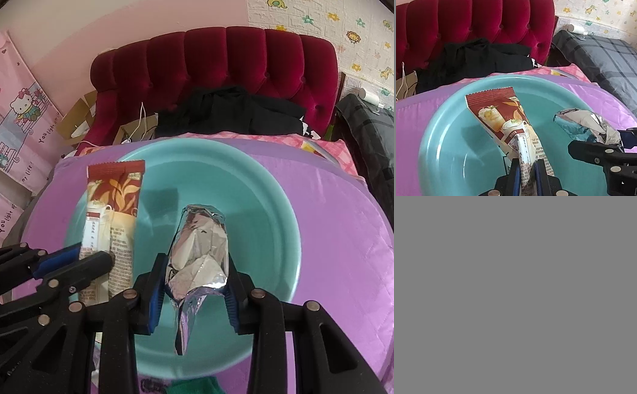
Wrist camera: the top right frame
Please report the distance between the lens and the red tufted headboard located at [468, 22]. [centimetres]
76.8 centimetres.
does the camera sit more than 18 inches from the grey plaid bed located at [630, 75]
Yes.
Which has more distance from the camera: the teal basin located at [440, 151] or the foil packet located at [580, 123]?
The teal basin.
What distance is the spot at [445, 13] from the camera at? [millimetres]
684 millimetres.
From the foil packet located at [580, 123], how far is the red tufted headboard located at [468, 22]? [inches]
33.1 inches.
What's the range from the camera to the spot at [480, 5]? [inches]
29.4 inches.
